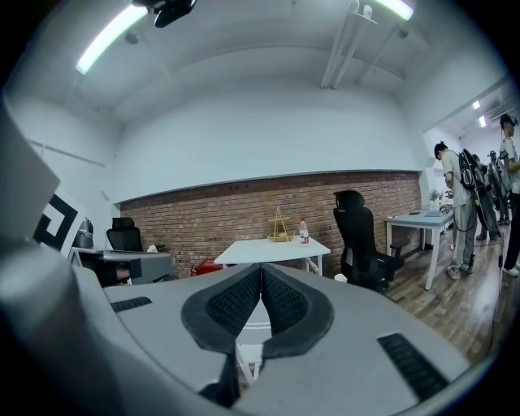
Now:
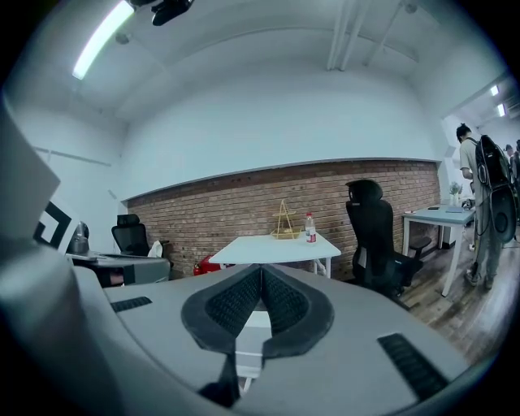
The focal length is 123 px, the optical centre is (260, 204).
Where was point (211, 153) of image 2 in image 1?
[211, 161]
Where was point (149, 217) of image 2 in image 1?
[143, 221]
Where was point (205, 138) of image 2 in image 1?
[205, 146]
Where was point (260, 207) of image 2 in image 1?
[256, 213]
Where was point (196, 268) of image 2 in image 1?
[193, 272]
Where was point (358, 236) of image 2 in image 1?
[345, 238]
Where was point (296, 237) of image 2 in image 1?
[291, 240]
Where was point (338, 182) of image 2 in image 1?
[326, 191]
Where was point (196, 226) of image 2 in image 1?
[193, 230]
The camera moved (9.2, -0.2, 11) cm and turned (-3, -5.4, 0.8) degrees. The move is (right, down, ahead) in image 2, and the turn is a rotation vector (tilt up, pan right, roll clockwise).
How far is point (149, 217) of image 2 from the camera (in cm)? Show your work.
In image 1: (143, 221)
Lens distortion: too large to triangulate
Depth ~ 157.3 cm
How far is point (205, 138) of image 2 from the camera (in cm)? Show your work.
In image 1: (205, 146)
Lens distortion: too large to triangulate
Depth ~ 125.0 cm
